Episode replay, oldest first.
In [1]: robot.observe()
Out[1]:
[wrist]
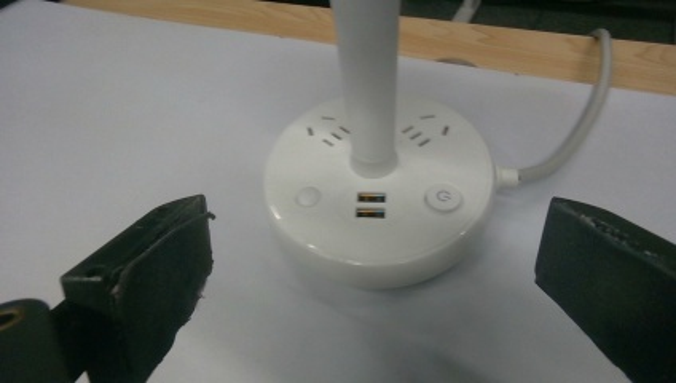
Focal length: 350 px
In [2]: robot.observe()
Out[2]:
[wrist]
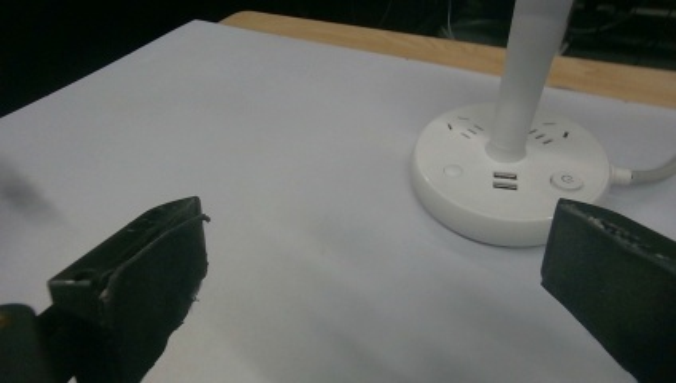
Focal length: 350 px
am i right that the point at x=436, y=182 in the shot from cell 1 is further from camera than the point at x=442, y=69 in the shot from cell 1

No.

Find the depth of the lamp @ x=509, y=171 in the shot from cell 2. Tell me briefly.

The camera is 21.1 cm from the lamp @ x=509, y=171 in the shot from cell 2.

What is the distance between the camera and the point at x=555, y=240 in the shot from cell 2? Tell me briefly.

About 8.2 cm.

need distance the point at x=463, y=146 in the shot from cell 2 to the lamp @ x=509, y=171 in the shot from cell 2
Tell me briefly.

3.5 cm

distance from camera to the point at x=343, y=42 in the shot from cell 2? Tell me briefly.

Around 48.0 cm.

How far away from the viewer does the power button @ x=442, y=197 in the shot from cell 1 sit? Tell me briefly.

Depth: 15.7 cm.

